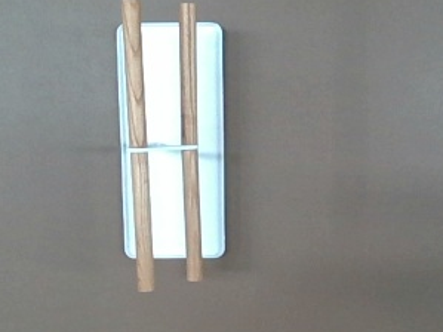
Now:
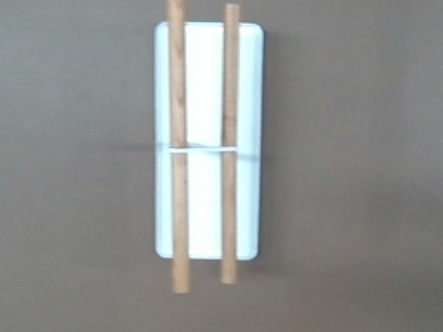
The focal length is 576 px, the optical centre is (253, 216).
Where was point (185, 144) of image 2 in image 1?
[145, 143]
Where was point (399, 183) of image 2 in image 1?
[363, 176]
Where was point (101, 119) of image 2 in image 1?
[64, 122]
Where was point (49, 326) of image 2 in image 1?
[19, 331]
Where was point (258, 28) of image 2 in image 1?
[217, 27]
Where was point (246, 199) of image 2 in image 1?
[212, 197]
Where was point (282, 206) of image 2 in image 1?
[248, 203]
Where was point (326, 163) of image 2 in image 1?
[290, 159]
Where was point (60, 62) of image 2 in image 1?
[20, 66]
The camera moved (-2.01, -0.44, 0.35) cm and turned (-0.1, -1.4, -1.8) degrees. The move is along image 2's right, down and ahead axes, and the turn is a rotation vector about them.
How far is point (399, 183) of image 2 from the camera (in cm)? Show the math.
Match in image 1: (363, 176)
Lens distortion: small
Without the rotation = (363, 176) rotated by (0.1, 1.4, 1.8) degrees = (379, 179)
Shift in x = 379 − 399 = -20 px
Pixels from centre = 379 − 253 = 126 px
Depth = (focal length × move right − pixels from centre × move ahead) / shift = (576 × (-2.01) − 126 × 0.35) / (-20) = (-1157.76 − 44.1) / (-20) = -1201.86 / (-20) = 60.1 cm
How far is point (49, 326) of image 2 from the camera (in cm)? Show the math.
Match in image 1: (19, 331)
Lens distortion: small
Without the rotation = (19, 331) rotated by (0.1, 1.4, 1.8) degrees = (32, 322)
Shift in x = 32 − 49 = -17 px
Pixels from centre = 32 − 253 = -221 px
Depth = (focal length × move right − pixels from centre × move ahead) / shift = (576 × (-2.01) − (-221) × 0.35) / (-17) = (-1157.76 − (-77.35)) / (-17) = -1080.41 / (-17) = 63.6 cm
